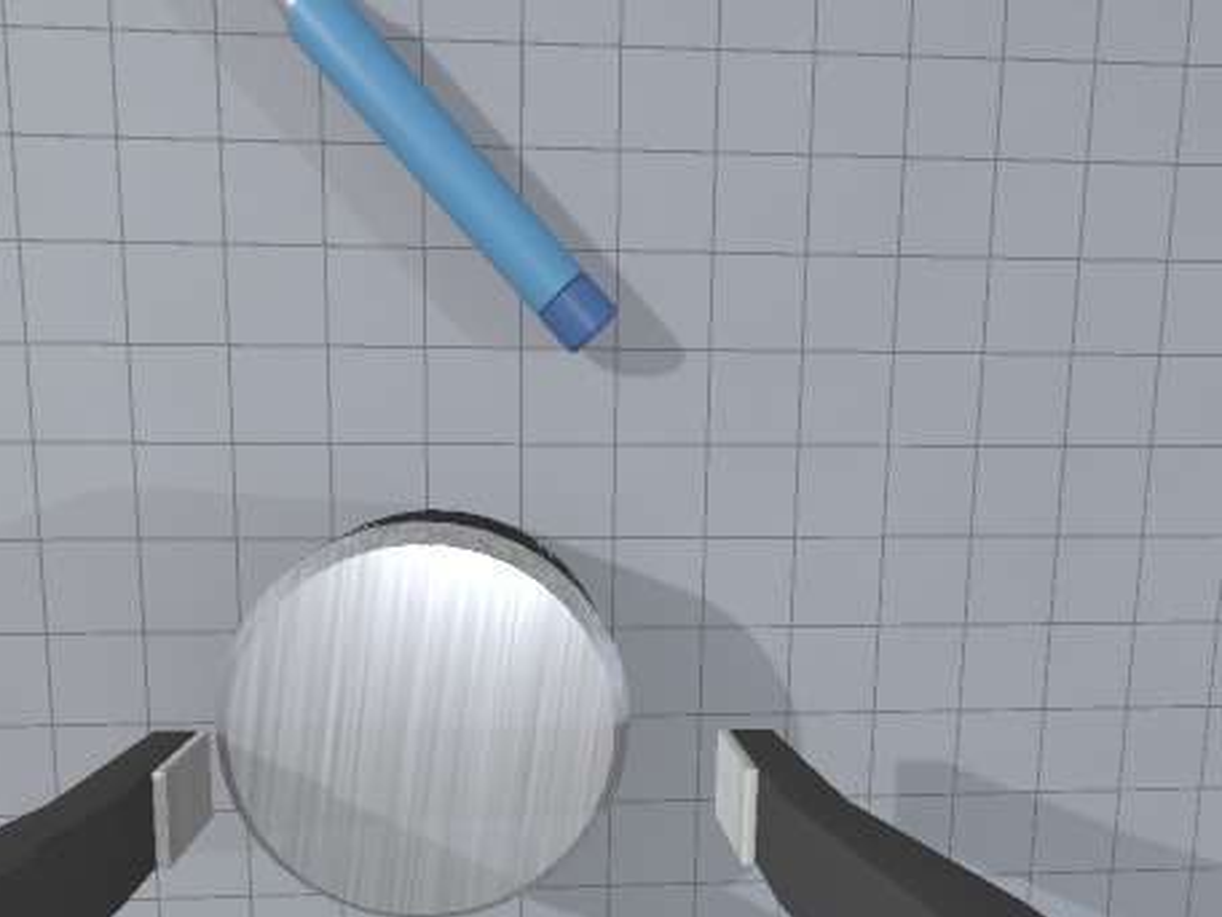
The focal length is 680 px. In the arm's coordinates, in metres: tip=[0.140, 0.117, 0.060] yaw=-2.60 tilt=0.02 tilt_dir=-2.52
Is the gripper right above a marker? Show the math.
Marker: at (448, 167)
Where the gripper would land: (466, 772)
Error right in the image ≈ -0.005 m
Error up in the image ≈ 0.124 m
Image right, in the arm's axes = (cos(yaw), sin(yaw)) = (cos(-2.60), sin(-2.60)) = (-0.857, -0.516)
Image up, in the arm's axes = (-sin(yaw), cos(yaw)) = (0.516, -0.857)
Move = error right · image right + error up · image up = -0.005 · (-0.857, -0.516) + 0.124 · (0.516, -0.857) = (0.068, -0.104) m
New position = tip + move = (0.140, 0.117) + (0.068, -0.104) = (0.208, 0.013) m
Length of the move = √(0.068² + (-0.104)²) = 0.124 m
Lined up (within 0.02 m)? 0.124 ≥ 0.02, so no
